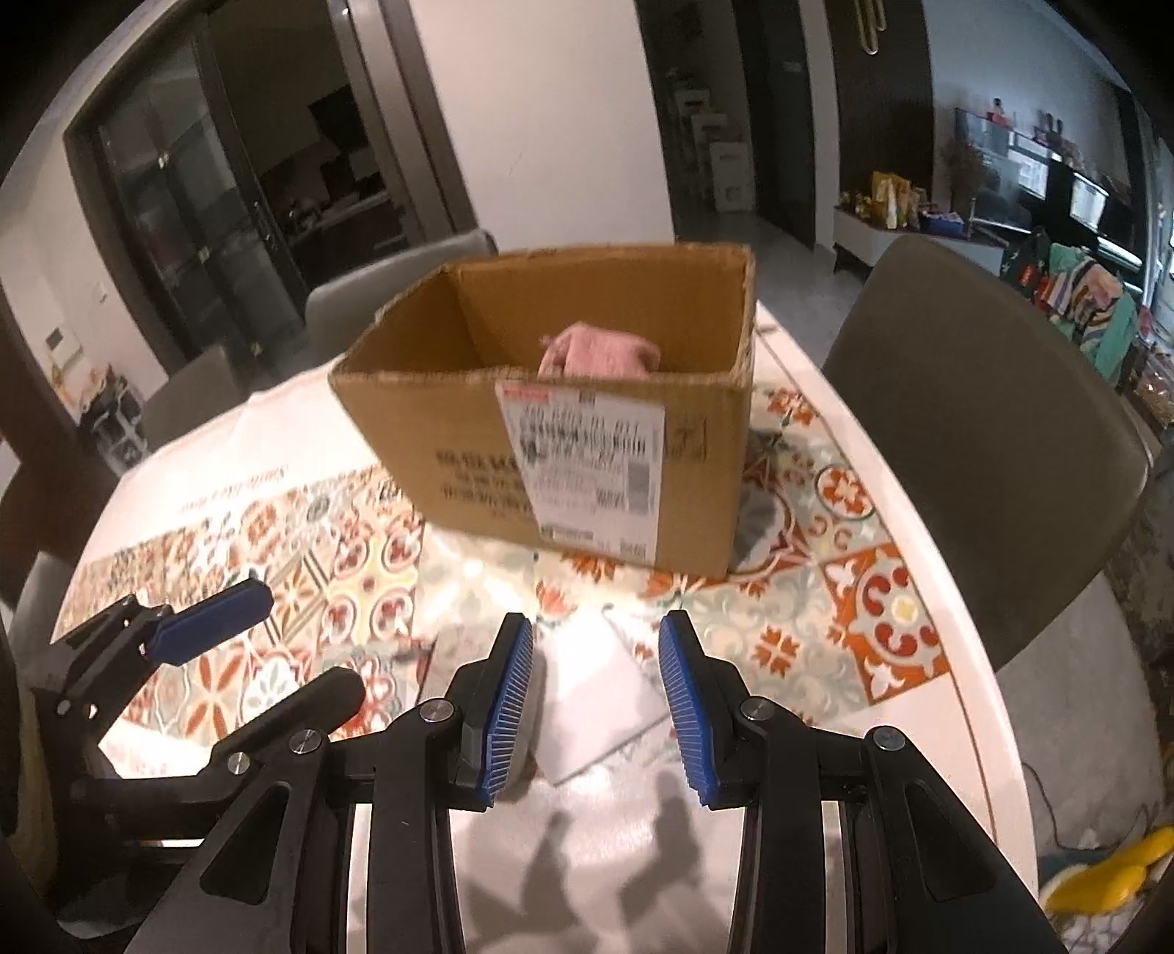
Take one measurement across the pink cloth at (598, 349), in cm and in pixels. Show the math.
Physical size ≈ 7.5 cm
Edges: (543, 349), (659, 351)
Size in pixels = √((659 − 543)² + (351 − 349)²) = 116 px
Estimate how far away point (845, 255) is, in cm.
184.7
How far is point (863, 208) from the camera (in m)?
1.499
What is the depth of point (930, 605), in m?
0.219
